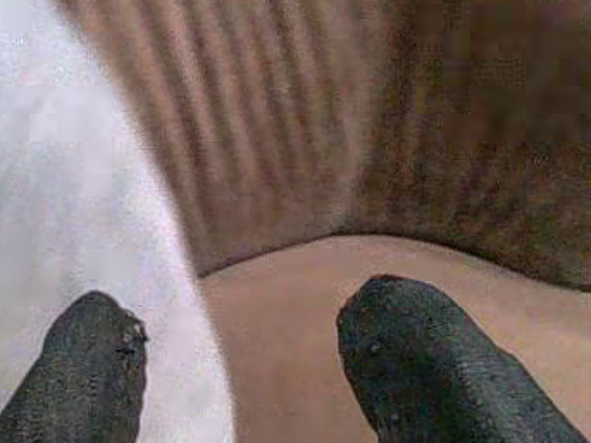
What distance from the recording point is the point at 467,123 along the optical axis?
70.8 centimetres

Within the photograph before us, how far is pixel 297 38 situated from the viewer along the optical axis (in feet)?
2.17

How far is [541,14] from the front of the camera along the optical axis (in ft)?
2.18

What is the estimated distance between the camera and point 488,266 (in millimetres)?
765

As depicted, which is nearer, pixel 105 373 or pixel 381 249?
pixel 105 373

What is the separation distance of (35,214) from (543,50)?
548 mm

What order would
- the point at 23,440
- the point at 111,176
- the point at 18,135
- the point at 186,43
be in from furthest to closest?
the point at 186,43, the point at 111,176, the point at 18,135, the point at 23,440

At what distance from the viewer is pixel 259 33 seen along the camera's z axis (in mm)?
642

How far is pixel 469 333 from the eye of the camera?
0.281ft

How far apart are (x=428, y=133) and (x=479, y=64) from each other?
0.253ft

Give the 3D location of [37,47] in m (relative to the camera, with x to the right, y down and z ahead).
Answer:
(-0.099, -0.067, 0.270)

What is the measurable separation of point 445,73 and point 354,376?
0.63 meters

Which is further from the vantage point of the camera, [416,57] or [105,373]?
[416,57]

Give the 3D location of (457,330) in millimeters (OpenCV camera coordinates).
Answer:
(19, 13, 86)

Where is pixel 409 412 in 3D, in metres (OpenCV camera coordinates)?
(0.013, 0.022, 0.080)

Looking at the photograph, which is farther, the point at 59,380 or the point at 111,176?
the point at 111,176

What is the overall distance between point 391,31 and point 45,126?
492 millimetres

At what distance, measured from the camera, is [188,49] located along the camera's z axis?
23.99 inches

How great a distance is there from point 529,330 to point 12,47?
55.1 cm

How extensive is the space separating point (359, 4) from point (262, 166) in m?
0.17

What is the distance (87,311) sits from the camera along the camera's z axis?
0.10 m

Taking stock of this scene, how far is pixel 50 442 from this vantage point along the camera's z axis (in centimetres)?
6.6

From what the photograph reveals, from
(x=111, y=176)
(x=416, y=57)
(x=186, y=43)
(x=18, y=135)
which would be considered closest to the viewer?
(x=18, y=135)
